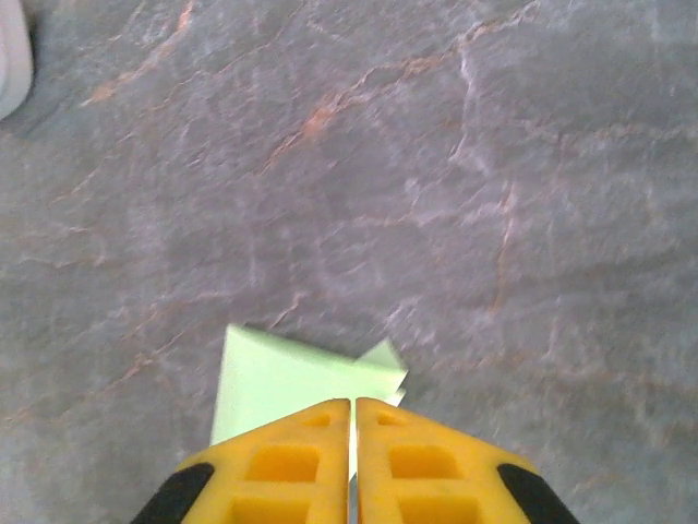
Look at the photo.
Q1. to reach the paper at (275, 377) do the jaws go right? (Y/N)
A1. N

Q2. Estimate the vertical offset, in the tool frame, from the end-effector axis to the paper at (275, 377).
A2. The gripper should go 4.5 centimetres down.

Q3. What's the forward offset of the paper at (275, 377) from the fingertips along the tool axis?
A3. 6.4 centimetres along the approach axis.

